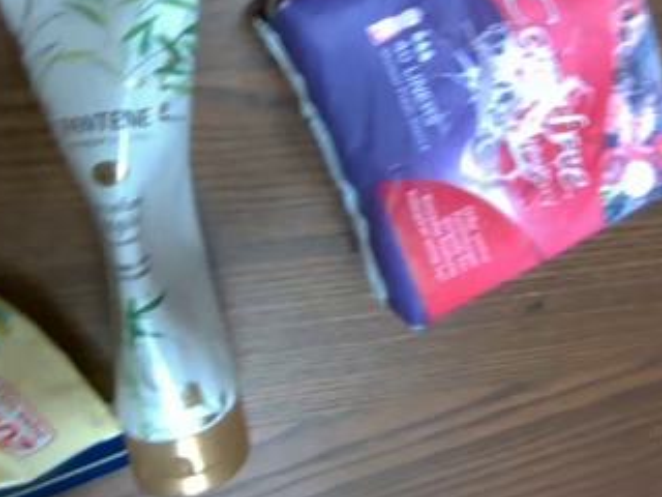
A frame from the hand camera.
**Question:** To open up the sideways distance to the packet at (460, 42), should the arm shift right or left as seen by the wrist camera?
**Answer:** left

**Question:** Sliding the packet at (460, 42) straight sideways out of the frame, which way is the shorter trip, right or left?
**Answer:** right

